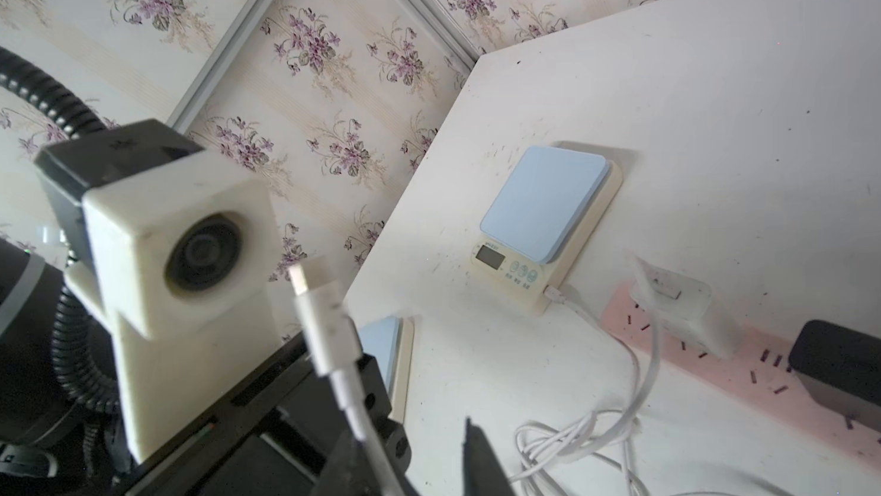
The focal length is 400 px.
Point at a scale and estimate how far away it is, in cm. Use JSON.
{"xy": [556, 194], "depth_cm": 43.6}
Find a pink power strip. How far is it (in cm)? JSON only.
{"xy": [757, 379], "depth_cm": 24.3}
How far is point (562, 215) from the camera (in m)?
0.415
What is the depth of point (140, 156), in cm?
9.2
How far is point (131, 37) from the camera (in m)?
0.611
